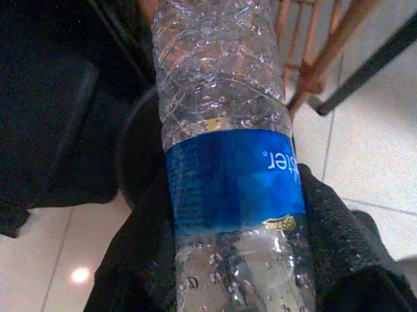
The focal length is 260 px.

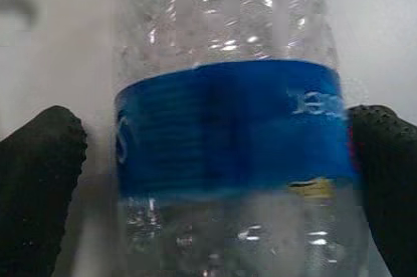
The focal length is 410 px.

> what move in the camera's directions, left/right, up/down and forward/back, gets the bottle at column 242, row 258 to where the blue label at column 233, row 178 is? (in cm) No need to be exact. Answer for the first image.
left 0 cm, then up 2 cm, then forward 0 cm
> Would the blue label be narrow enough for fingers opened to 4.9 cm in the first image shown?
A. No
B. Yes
B
